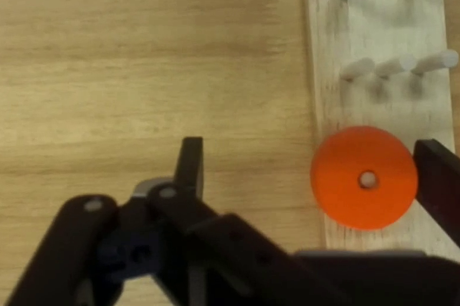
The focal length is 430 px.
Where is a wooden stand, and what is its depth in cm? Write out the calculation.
Location: (380, 24)
Opposite edges: (310, 25), (444, 16)
Apparent span = sqrt((444 - 310)^2 + (25 - 16)^2) = 134 px
Real span ≈ 5.4 cm
Distance = focal length * real span / apparent span = 430 * 5.4 / 134 = 17.3 cm
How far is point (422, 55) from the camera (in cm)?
17.6
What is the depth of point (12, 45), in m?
0.190
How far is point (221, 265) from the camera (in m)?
0.086
